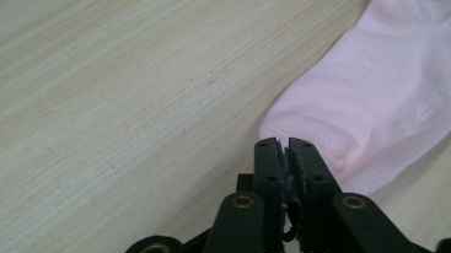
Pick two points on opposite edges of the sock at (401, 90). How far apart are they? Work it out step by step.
True size ≈ 7.5 cm
Edges: (344, 35), (446, 133)
Size in pixels = √((446 - 344)² + (133 - 35)²) = 141 px
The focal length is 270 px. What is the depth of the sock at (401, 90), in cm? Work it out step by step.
Depth = focal length × true size / size in pixels = 270 × 7.5 / 141 = 14.4 cm
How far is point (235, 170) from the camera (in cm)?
12.3
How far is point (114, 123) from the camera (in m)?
0.12
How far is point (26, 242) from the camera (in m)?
0.10
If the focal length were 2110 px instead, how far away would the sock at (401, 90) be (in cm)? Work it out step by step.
Depth = focal length × true size / size in pixels = 2110 × 7.5 / 141 = 112.2 cm
